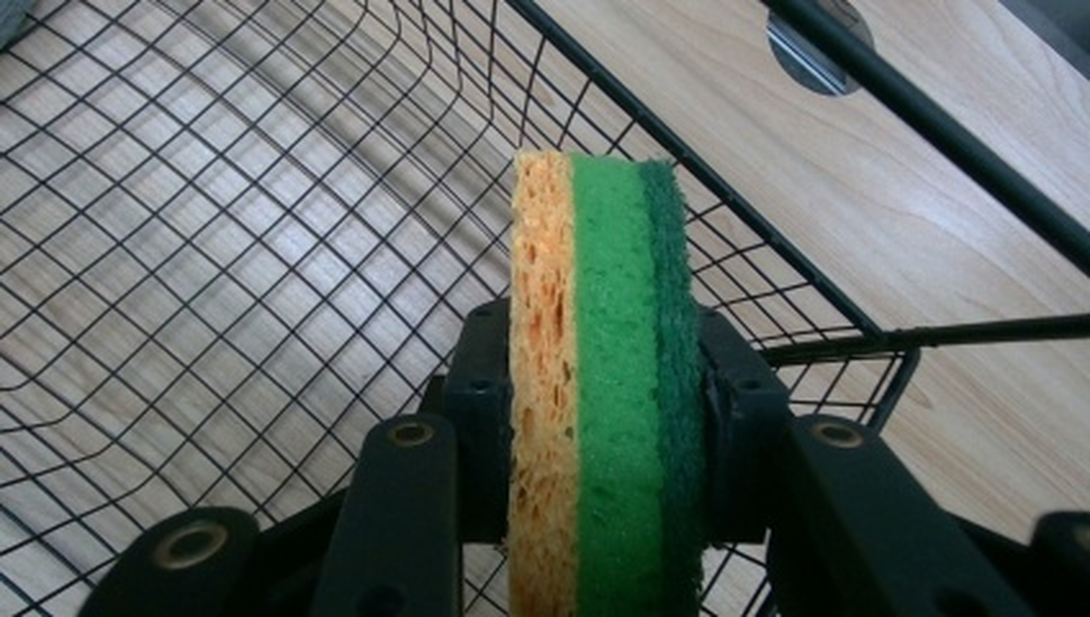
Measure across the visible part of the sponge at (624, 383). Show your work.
Actual span ≈ 2.5 cm
Edge pixels: (512, 383), (697, 383)
Span in pixels = 697 − 512 = 185 px
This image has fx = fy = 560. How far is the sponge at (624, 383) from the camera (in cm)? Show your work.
Distance from the camera = focal length × actual span / span in pixels = 560 × 2.5 / 185 = 7.6 cm
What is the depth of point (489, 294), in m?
0.177
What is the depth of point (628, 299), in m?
0.078
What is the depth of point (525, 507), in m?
0.073
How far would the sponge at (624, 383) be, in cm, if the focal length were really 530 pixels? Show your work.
Distance from the camera = focal length × actual span / span in pixels = 530 × 2.5 / 185 = 7.2 cm
